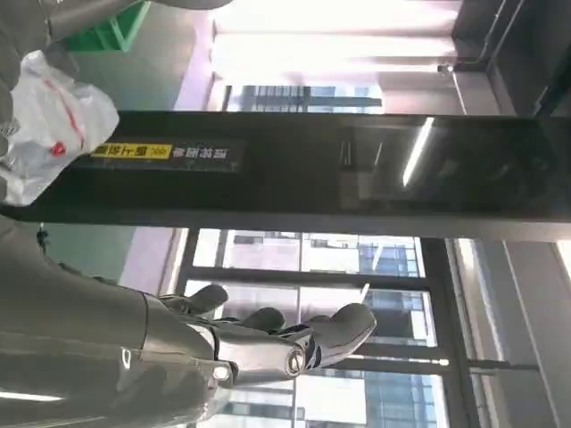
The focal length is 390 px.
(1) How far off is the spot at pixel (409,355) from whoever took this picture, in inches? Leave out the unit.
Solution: 100.4
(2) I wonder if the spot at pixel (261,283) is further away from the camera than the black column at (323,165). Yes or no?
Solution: Yes.
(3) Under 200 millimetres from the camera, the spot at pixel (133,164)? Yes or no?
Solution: No.
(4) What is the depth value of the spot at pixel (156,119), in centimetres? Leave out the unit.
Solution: 46.4
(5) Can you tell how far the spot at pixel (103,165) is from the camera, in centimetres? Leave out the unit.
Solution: 42.6
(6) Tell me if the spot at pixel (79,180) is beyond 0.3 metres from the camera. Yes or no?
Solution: Yes.
